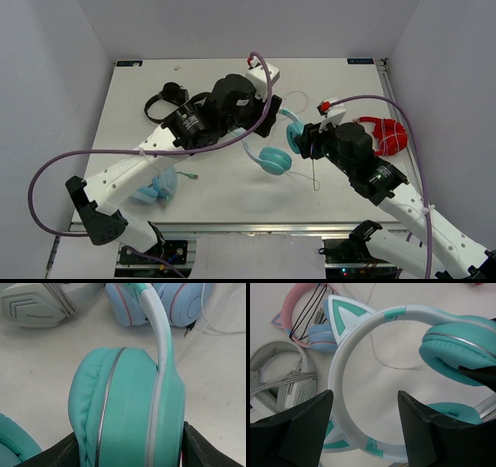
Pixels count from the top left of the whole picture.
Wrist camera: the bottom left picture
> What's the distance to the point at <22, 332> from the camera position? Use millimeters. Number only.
486
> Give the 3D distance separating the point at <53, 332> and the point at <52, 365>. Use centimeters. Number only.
6.0
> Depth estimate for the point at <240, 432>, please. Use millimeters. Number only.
346
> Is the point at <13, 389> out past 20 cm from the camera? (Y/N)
Y.
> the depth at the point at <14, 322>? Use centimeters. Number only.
43.9
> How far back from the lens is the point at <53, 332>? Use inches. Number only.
18.6
